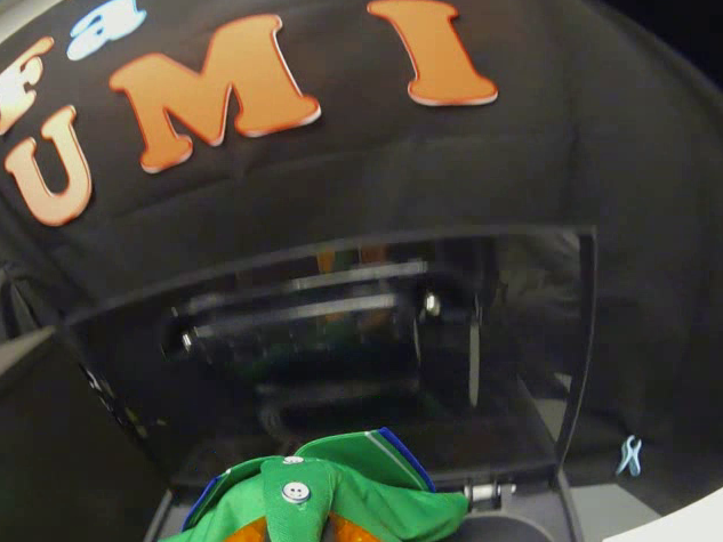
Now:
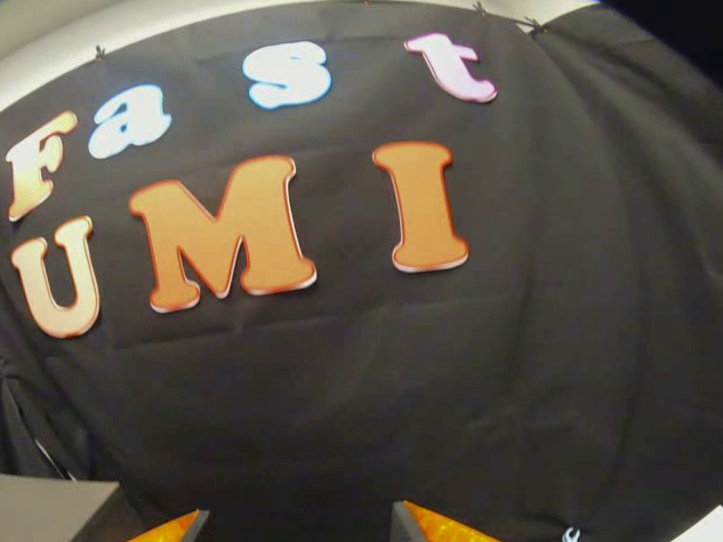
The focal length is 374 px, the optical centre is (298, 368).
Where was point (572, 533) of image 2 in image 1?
[633, 442]
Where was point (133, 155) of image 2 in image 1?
[110, 48]
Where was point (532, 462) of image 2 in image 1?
[594, 342]
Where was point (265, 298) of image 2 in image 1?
[265, 139]
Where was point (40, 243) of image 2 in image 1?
[29, 143]
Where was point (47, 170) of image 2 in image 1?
[29, 84]
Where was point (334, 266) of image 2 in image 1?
[340, 102]
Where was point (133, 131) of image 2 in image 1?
[108, 31]
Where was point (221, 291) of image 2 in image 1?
[214, 139]
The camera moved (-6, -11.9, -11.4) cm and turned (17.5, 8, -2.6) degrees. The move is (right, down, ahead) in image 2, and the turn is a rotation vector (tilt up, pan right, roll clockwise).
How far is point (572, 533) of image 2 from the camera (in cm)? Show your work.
In image 1: (633, 442)
Lens distortion: too large to triangulate
Depth by eye ≈ 86.3 cm
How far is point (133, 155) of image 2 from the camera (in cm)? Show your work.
In image 1: (110, 48)
Lens distortion: too large to triangulate
Depth by eye ≈ 70.9 cm
